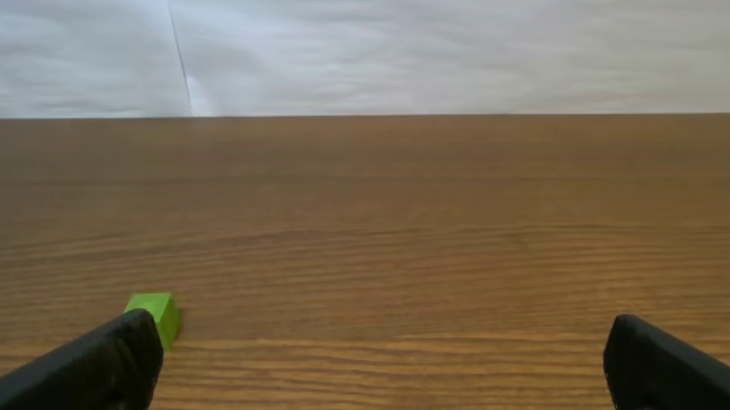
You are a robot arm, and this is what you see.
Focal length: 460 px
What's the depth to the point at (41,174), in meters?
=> 0.502 meters
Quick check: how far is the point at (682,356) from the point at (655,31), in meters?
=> 0.632 meters
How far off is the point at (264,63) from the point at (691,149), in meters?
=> 0.542 meters
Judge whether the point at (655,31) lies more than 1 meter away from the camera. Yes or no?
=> no
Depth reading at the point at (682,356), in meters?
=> 0.076 meters
